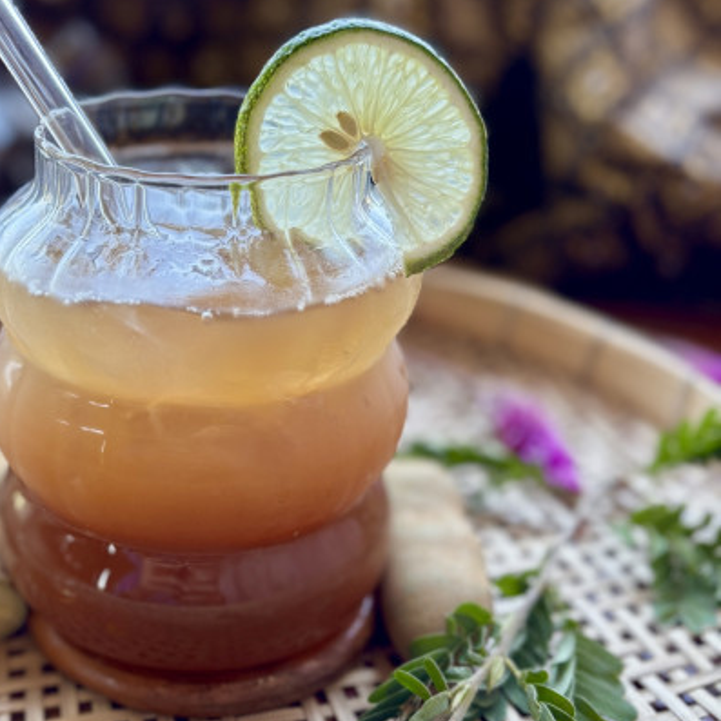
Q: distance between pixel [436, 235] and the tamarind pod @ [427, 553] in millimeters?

68 mm

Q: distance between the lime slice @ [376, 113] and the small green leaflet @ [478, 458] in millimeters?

111 mm

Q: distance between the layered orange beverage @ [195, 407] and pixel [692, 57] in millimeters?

310 mm

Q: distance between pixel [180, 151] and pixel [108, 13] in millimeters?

226 mm

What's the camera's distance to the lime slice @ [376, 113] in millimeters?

296 mm

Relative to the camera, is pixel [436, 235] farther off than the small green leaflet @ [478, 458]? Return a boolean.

false

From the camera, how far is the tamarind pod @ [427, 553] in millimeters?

333 mm

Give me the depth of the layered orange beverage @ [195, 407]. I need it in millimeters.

289 mm

